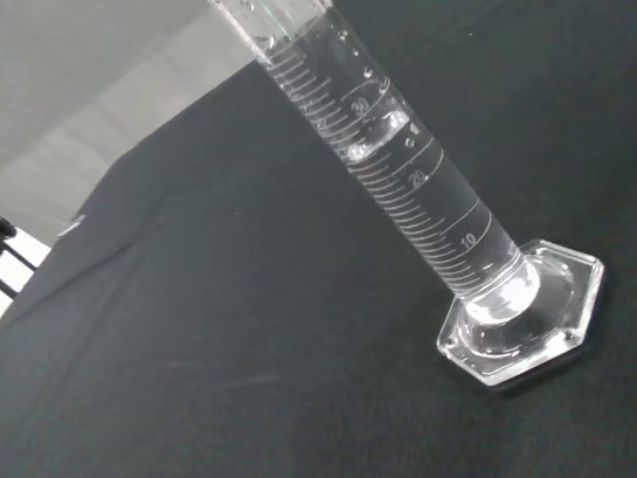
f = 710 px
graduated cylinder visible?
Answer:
yes
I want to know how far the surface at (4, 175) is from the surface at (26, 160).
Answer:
Around 114 mm.
